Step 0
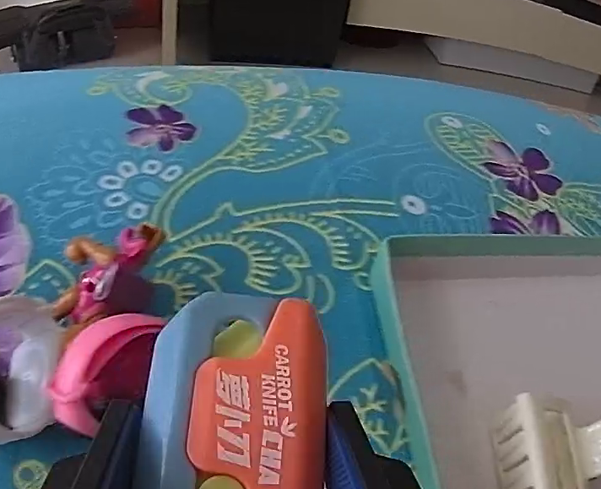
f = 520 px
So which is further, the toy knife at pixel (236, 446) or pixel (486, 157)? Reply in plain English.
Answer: Between the toy knife at pixel (236, 446) and pixel (486, 157), the more distant from the lens is pixel (486, 157).
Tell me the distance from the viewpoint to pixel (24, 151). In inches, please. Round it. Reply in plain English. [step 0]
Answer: Measured from the camera, pixel (24, 151) is 11 in away.
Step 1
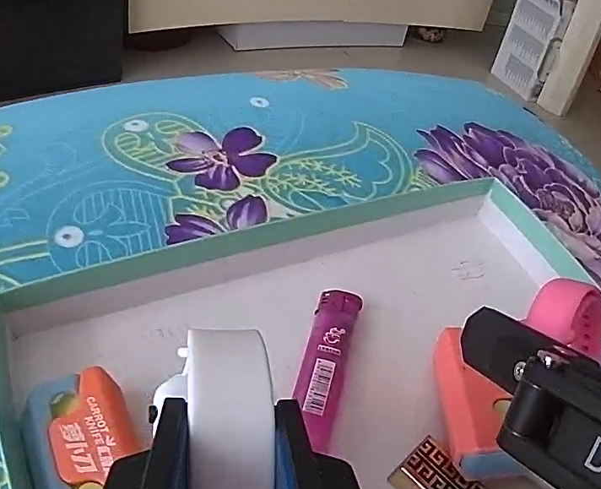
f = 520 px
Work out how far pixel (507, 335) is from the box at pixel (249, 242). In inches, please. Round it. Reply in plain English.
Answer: Taking depth into account, pixel (507, 335) and the box at pixel (249, 242) are 5 in apart.
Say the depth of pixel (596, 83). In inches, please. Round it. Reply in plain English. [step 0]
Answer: In camera coordinates, pixel (596, 83) has a depth of 64 in.
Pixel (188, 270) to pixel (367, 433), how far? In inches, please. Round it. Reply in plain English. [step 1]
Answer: As the crow flies, pixel (188, 270) to pixel (367, 433) is 4 in.
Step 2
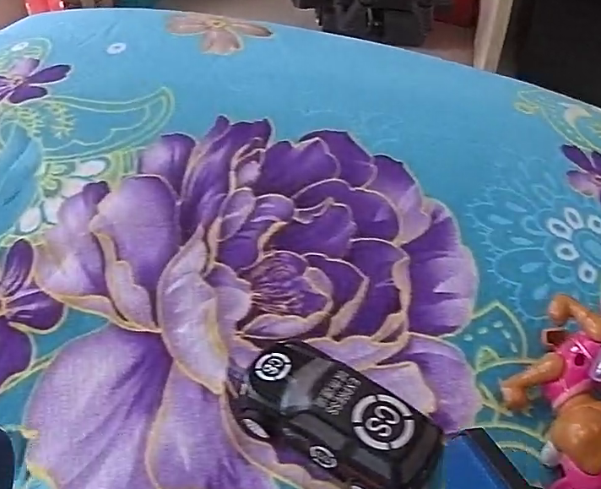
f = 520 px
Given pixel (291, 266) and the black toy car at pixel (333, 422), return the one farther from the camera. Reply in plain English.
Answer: Of pixel (291, 266) and the black toy car at pixel (333, 422), the one with the larger depth is pixel (291, 266).
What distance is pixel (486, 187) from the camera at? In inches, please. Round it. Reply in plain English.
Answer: The depth at pixel (486, 187) is 10 in.
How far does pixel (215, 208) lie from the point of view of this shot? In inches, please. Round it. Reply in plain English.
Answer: The range from the camera to pixel (215, 208) is 9 in.
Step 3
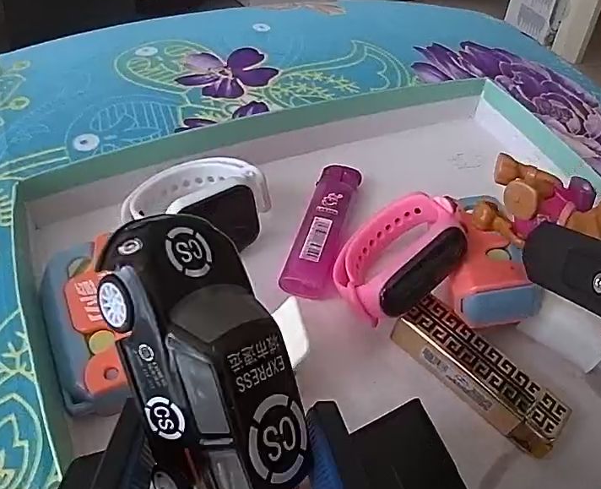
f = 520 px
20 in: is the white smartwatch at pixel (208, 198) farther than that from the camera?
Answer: Nope.
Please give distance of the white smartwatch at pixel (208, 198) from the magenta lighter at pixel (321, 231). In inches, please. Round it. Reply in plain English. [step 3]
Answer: As the crow flies, the white smartwatch at pixel (208, 198) to the magenta lighter at pixel (321, 231) is 2 in.
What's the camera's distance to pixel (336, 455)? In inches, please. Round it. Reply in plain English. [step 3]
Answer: The depth of pixel (336, 455) is 4 in.
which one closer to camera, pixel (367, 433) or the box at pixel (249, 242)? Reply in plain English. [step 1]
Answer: Between pixel (367, 433) and the box at pixel (249, 242), the one that comes first in depth is pixel (367, 433).
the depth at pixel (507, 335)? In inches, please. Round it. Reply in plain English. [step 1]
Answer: The distance from the camera to pixel (507, 335) is 6 in.
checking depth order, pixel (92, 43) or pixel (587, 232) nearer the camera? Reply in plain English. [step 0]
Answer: Comparing how far pixel (92, 43) and pixel (587, 232) are from the camera, the nearer is pixel (587, 232).
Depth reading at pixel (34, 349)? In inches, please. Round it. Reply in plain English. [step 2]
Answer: The distance between the lens and pixel (34, 349) is 7 in.
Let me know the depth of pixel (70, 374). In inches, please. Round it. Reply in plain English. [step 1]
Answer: Pixel (70, 374) sits 8 in from the camera.
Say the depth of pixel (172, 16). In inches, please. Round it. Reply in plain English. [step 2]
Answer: Pixel (172, 16) has a depth from the camera of 14 in.
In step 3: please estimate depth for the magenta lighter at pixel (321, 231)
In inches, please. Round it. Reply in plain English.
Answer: The distance from the camera to the magenta lighter at pixel (321, 231) is 9 in.
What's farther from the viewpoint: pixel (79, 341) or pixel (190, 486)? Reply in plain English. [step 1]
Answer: Given pixel (79, 341) and pixel (190, 486), the farther one from the lens is pixel (79, 341).
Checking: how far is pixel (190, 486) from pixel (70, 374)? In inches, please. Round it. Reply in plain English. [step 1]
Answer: The 3D distance between pixel (190, 486) and pixel (70, 374) comes to 5 in.
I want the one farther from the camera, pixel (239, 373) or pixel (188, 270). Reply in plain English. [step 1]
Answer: Of the two, pixel (239, 373) and pixel (188, 270), the farther is pixel (188, 270).
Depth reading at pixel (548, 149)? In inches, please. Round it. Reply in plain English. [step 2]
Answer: Pixel (548, 149) sits 11 in from the camera.
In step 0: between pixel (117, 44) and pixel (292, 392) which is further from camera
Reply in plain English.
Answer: Seen from the camera, of pixel (117, 44) and pixel (292, 392) the further one is pixel (117, 44).
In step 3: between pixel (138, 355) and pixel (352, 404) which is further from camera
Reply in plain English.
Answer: Between pixel (138, 355) and pixel (352, 404), the object deeper in the scene is pixel (352, 404).
